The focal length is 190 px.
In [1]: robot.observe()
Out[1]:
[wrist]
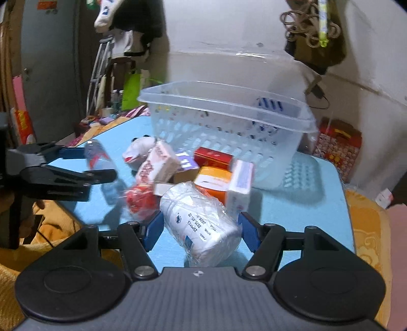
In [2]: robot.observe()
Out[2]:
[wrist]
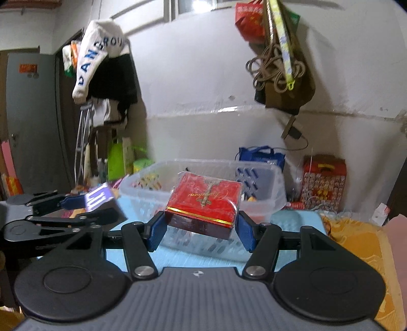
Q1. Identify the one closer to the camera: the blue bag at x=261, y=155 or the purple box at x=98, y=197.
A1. The purple box

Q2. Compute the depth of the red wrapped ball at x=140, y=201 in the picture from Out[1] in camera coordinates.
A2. 21.2 cm

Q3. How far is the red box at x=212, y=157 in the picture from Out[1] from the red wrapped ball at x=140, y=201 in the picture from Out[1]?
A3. 12.3 cm

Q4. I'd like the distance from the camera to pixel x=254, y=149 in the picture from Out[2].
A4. 101.8 cm

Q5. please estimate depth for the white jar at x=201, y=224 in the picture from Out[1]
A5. 11.7 cm

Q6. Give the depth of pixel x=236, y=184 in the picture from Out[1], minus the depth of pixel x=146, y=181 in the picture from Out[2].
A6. -18.5 cm

